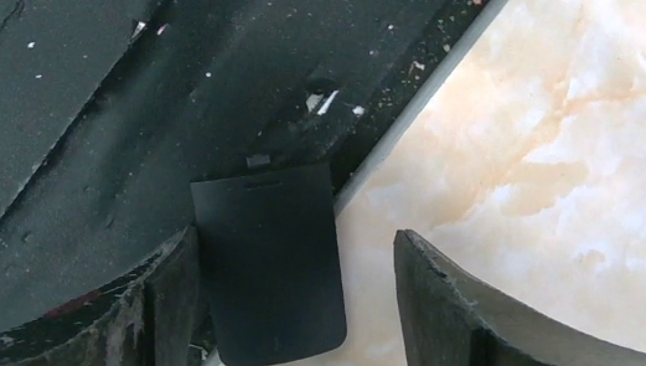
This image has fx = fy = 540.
What's the z-distance of the spot at 10,233 from the camera? Use inches. Answer in JSON.
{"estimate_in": 5.5}
Camera-to-spot at 389,365 range? Use inches. Answer in JSON.
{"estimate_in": 6.6}
is the spot at 384,253 more distant from the lens than the spot at 3,181
Answer in JSON.
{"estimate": true}
Does the spot at 335,22 sit beyond the 3.8 inches mark from the camera? Answer in JSON.
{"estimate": true}
How far from the spot at 3,181 is the spot at 389,365? Use inches. Answer in JSON.
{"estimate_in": 4.8}
